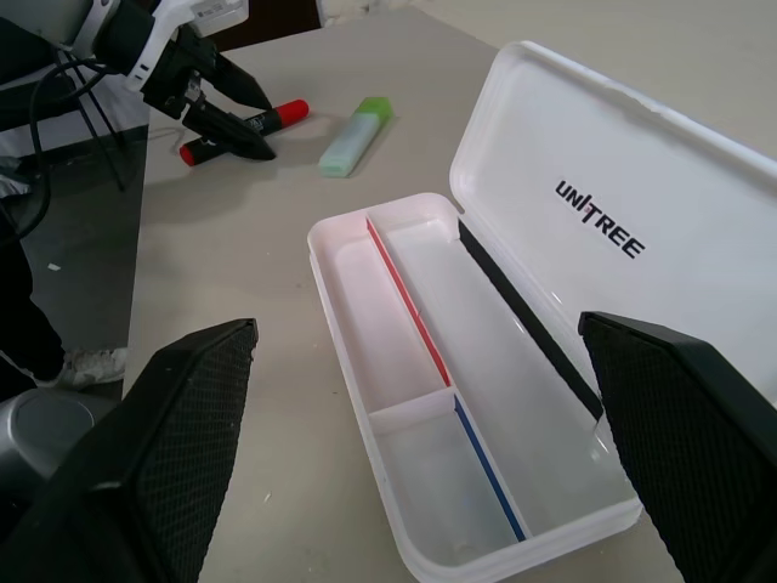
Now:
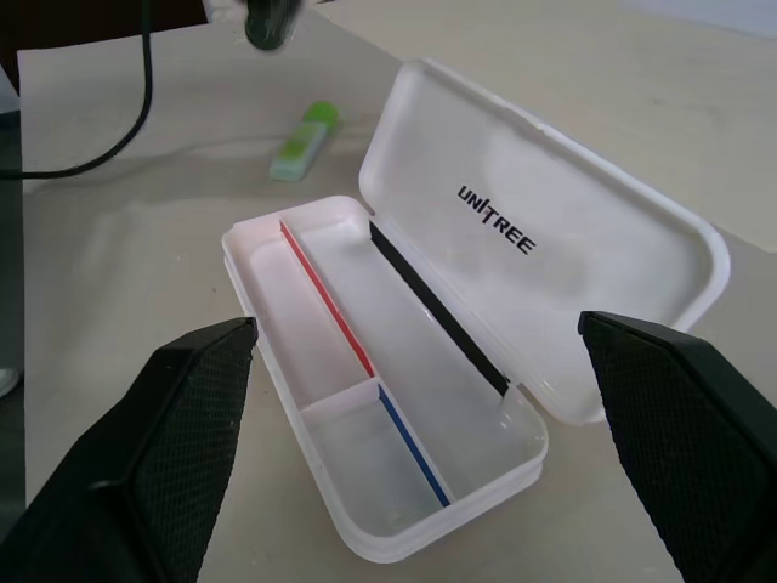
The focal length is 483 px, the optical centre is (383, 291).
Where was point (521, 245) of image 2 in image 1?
[627, 248]
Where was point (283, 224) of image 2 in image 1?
[369, 221]
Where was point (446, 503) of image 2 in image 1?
[521, 538]
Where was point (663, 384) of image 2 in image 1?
on the gripper
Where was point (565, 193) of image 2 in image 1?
[685, 187]
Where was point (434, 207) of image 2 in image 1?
[528, 204]
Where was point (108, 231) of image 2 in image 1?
[208, 226]
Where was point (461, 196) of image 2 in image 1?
[560, 192]
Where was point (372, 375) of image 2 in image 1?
[448, 385]
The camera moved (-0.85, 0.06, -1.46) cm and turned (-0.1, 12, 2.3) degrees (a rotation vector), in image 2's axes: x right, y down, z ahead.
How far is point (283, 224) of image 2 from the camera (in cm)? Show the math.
Same point in image 1: (369, 221)
Lens distortion: small
Corrected for the turn = (369, 221) rotated by (0.1, -12, -2.3) degrees = (263, 221)
Shift in x = 263 − 283 = -20 px
Pixels from centre = 263 − 383 = -120 px
Depth = (focal length × move right − pixels from centre × move ahead) ÷ shift = (483 × (-0.85) − (-120) × (-1.46)) ÷ (-20) = (-410.55 − 175.2) ÷ (-20) = -585.75 ÷ (-20) = 29.3 cm
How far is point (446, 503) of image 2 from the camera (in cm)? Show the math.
Same point in image 1: (521, 538)
Lens distortion: small
Corrected for the turn = (521, 538) rotated by (0.1, -12, -2.3) degrees = (426, 524)
Shift in y = 524 − 503 = 21 px
Pixels from centre = 524 − 291 = 233 px
Depth = (focal length × move down − pixels from centre × move ahead) ÷ shift = (483 × 0.06 − 233 × (-1.46)) ÷ 21 = (28.98 − (-340.18)) ÷ 21 = 369.16 ÷ 21 = 17.6 cm
